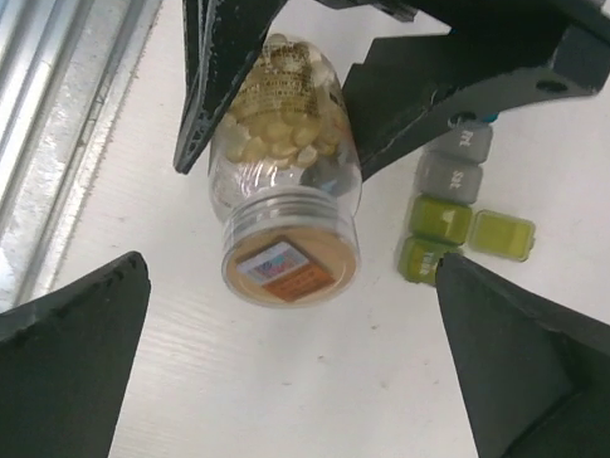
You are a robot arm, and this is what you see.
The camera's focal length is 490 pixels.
1. what is distance of the point at (547, 66) to the camera
(A) 6.3 centimeters (B) 11.6 centimeters
B
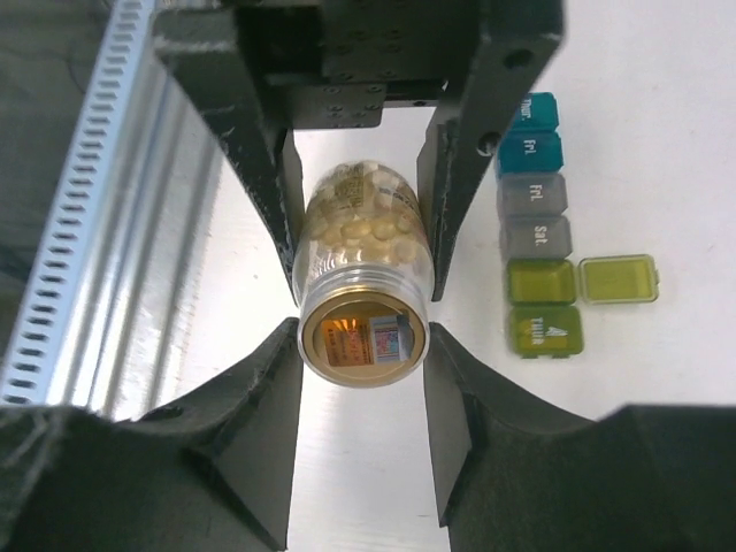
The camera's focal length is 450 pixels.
2. what is distance of the point at (415, 334) to the camera
(A) 51.5 centimeters (B) 6.8 centimeters (C) 13.3 centimeters (D) 26.2 centimeters
C
